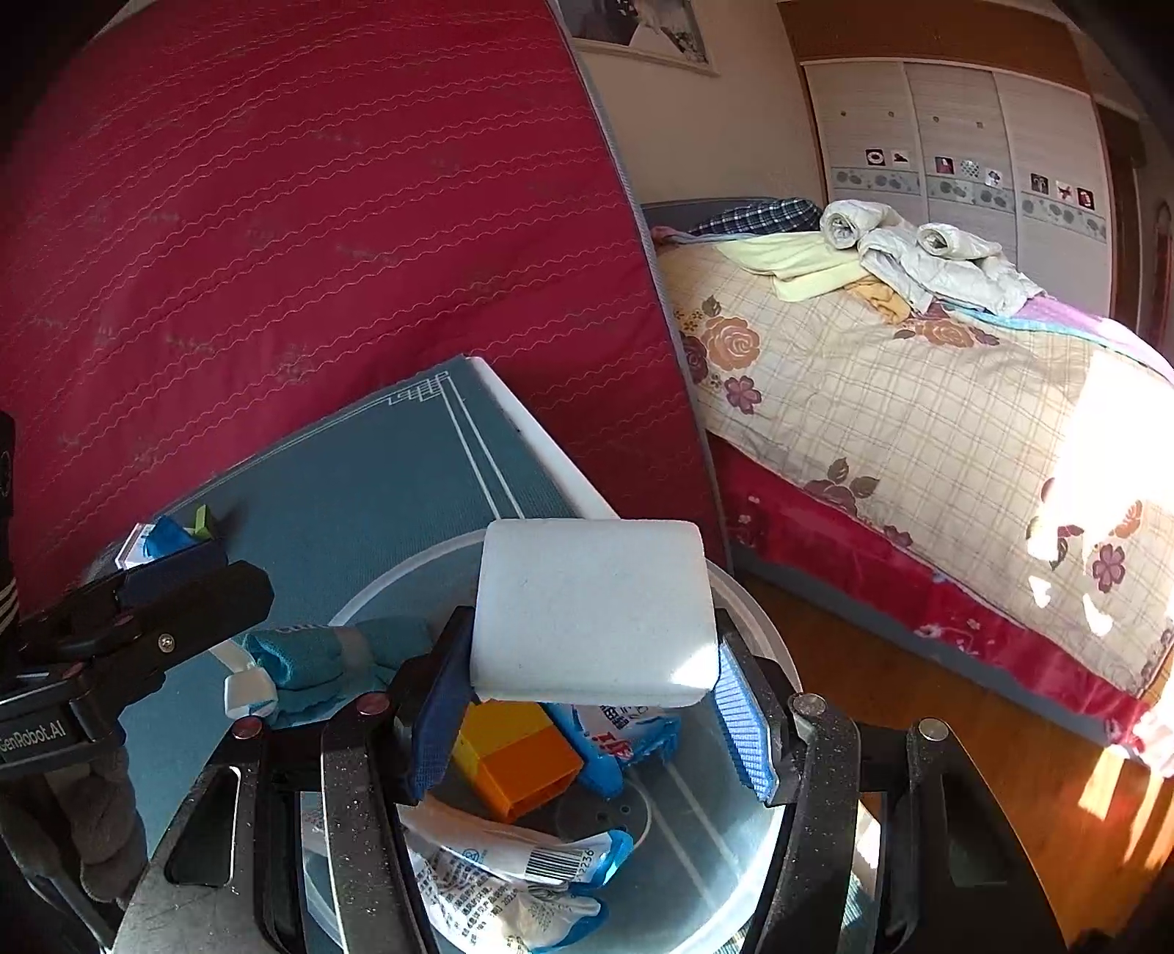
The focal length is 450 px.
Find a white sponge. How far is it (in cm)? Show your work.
Pixel: (595, 600)
Edges: (475, 607), (715, 618)
Size in pixels = sqrt((715 - 475)^2 + (618 - 607)^2) = 240 px
Physical size ≈ 5.9 cm
Distance from the camera = focal length * physical size / size in pixels = 450 * 5.9 / 240 = 11.1 cm
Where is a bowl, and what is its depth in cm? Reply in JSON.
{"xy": [764, 632], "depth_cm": 16.1}
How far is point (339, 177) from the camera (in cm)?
48.8
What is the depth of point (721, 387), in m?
0.882
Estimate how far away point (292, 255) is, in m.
0.496
